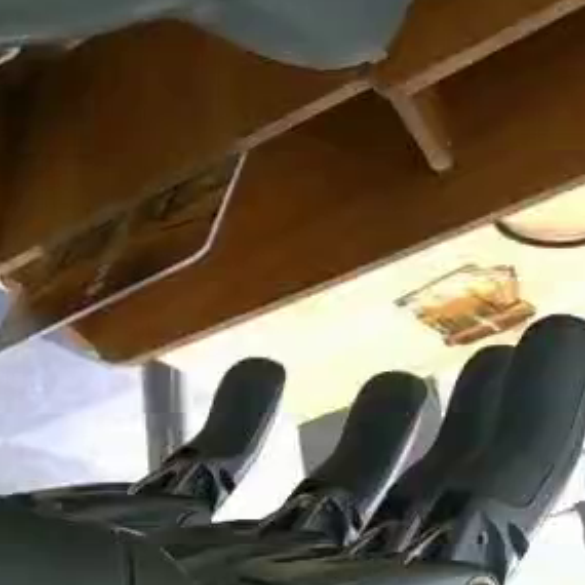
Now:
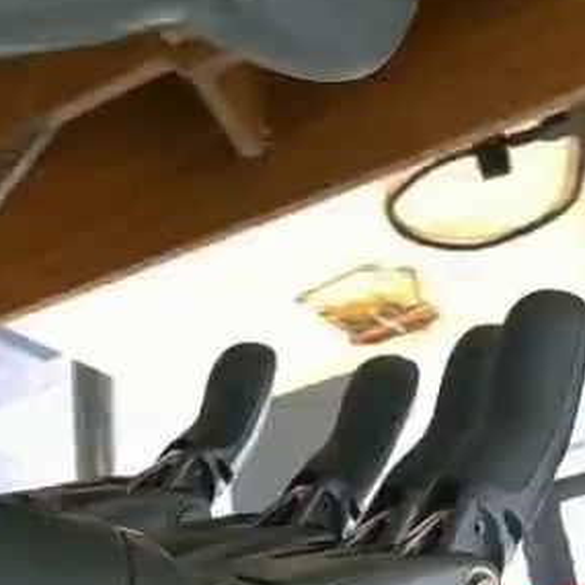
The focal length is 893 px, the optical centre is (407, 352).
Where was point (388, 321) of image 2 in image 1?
[485, 320]
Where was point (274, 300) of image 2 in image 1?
[375, 304]
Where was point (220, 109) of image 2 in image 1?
[415, 127]
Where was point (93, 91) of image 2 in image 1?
[291, 114]
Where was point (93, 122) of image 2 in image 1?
[263, 141]
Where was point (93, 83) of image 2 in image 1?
[290, 106]
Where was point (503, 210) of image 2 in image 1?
out of view
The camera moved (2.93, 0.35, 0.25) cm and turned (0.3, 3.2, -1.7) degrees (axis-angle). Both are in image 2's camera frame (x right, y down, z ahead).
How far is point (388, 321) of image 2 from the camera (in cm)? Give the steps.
Match in image 1: (485, 320)
Lens distortion: small
Corrected for the turn = (485, 320) rotated by (-0.3, -3.2, 1.7) degrees = (436, 326)
Shift in x = 436 − 388 = 48 px
Pixels from centre = 436 − 407 = 29 px
Depth = (focal length × move right − pixels from centre × move ahead) / shift = (893 × 2.93 − 29 × 0.25) / 48 = (2616.49 − 7.25) / 48 = 2609.24 / 48 = 54.4 cm
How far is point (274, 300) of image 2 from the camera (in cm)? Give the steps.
Match in image 1: (375, 304)
Lens distortion: small
Corrected for the turn = (375, 304) rotated by (-0.3, -3.2, 1.7) degrees = (326, 307)
Shift in x = 326 − 274 = 52 px
Pixels from centre = 326 − 407 = -81 px
Depth = (focal length × move right − pixels from centre × move ahead) / shift = (893 × 2.93 − (-81) × 0.25) / 52 = (2616.49 − (-20.25)) / 52 = 2636.74 / 52 = 50.7 cm
